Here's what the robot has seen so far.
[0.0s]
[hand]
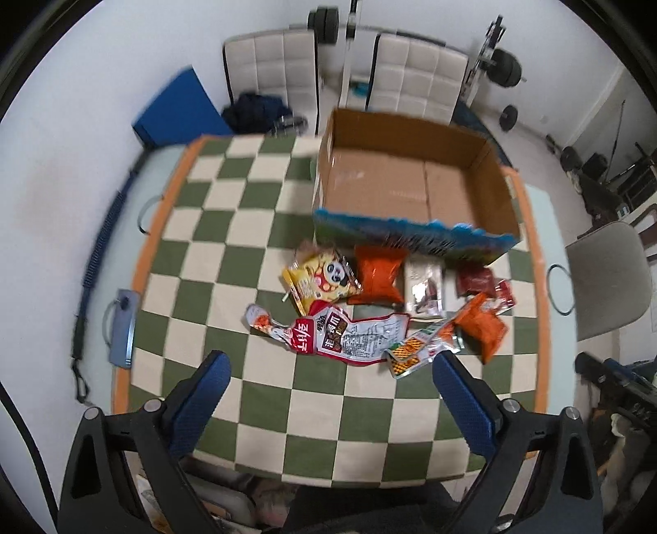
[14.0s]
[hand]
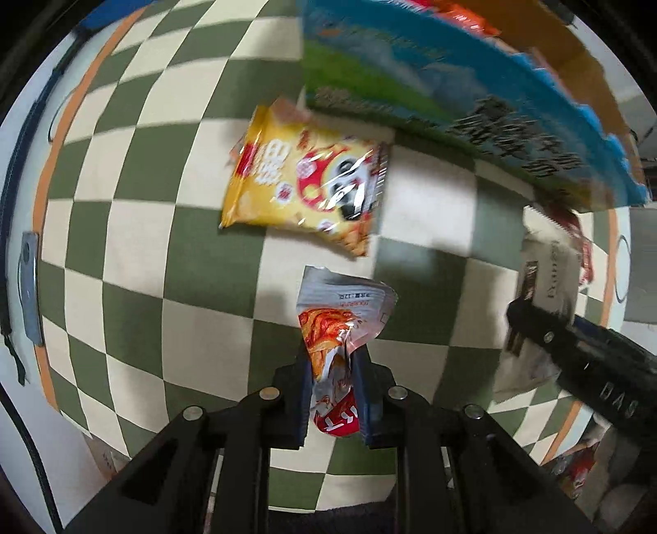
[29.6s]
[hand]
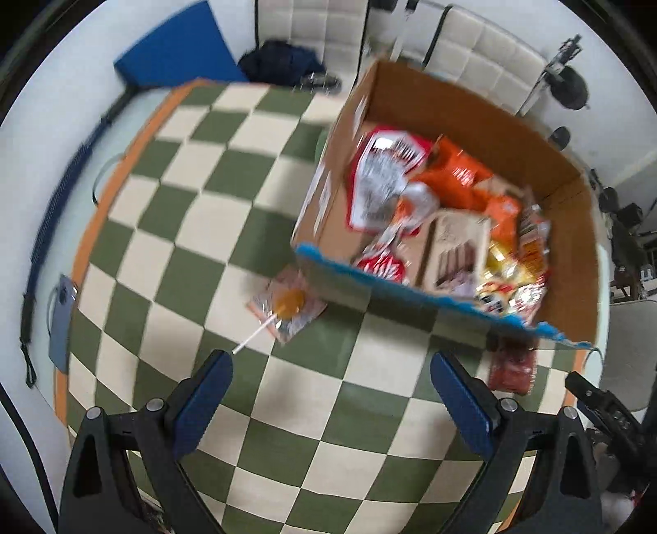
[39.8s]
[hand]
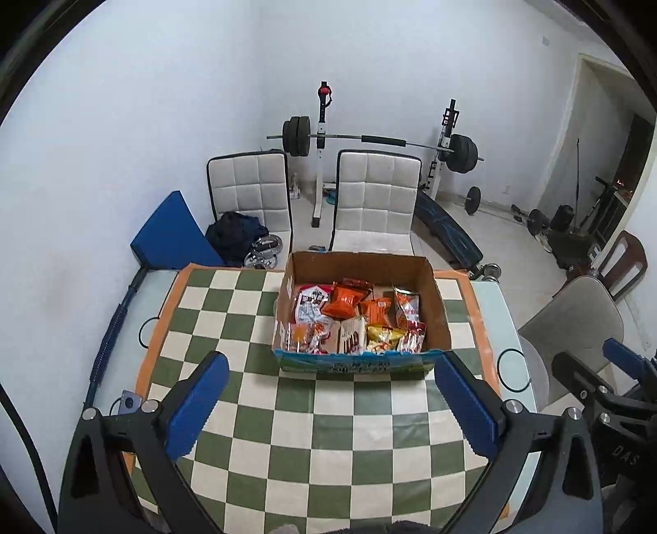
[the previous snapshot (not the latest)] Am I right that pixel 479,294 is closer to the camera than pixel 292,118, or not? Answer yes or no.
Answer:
yes
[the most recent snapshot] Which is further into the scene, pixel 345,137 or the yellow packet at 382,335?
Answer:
pixel 345,137
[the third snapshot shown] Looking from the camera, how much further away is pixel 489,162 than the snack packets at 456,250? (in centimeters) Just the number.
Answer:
4.1
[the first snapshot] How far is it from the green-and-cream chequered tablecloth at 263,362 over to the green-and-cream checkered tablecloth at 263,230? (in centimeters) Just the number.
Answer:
22.3
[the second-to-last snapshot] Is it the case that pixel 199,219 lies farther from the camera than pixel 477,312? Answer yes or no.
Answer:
yes
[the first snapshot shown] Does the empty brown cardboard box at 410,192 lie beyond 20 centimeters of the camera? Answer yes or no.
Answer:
yes
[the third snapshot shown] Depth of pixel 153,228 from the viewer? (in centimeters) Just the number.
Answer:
26.8
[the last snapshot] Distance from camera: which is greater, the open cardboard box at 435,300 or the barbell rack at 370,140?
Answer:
barbell rack
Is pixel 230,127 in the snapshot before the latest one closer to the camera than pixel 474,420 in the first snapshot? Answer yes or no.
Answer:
no
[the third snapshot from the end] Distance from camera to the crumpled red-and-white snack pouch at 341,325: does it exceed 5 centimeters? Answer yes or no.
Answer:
yes
